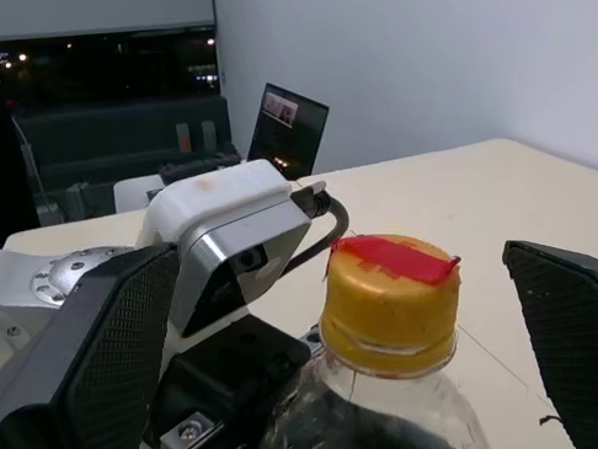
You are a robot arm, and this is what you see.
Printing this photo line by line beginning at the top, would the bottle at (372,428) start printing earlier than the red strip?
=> No.
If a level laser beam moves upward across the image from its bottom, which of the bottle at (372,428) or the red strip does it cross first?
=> The bottle.
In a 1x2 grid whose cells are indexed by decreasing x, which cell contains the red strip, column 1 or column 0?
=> Column 0.
